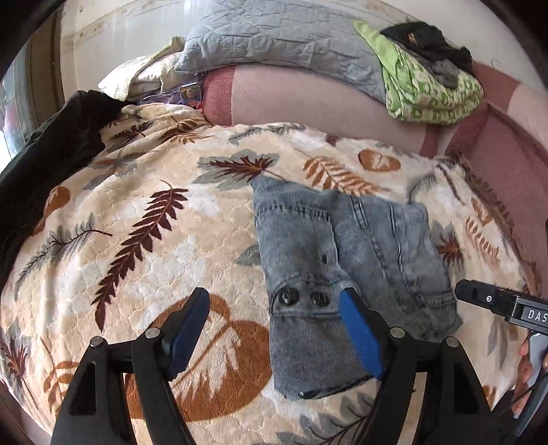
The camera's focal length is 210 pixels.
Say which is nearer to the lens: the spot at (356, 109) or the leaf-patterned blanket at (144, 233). The leaf-patterned blanket at (144, 233) is closer to the camera.
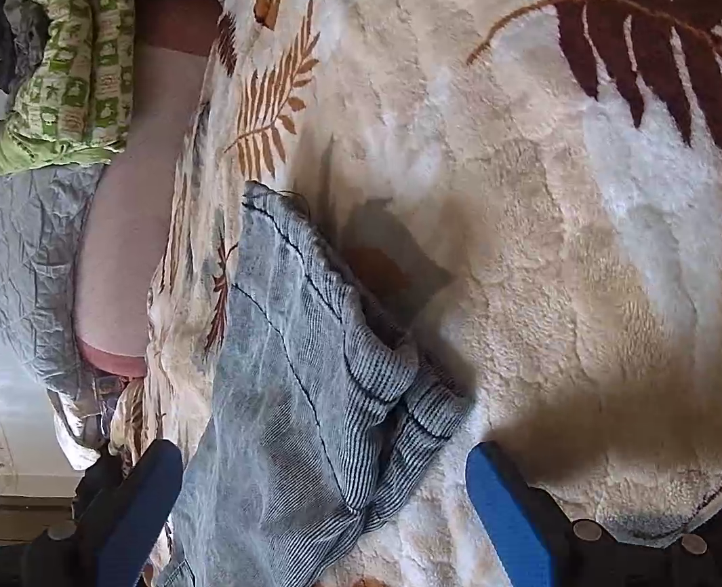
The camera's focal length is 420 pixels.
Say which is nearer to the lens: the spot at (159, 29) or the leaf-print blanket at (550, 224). The leaf-print blanket at (550, 224) is closer to the camera.
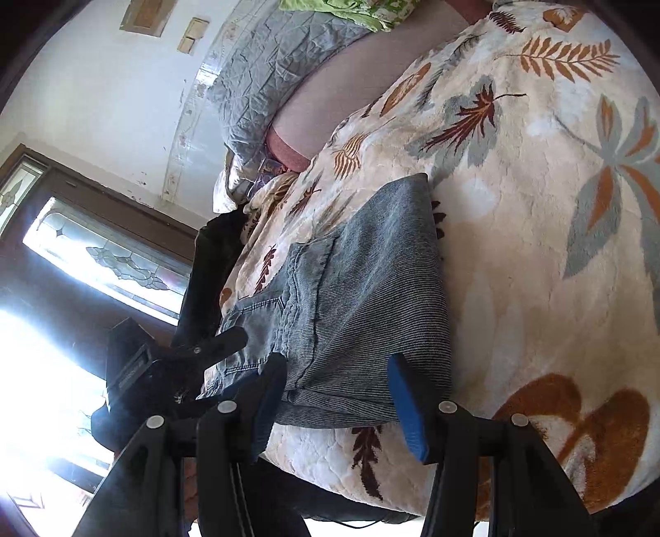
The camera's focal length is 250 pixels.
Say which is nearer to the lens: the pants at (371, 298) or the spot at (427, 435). The spot at (427, 435) is closer to the camera.
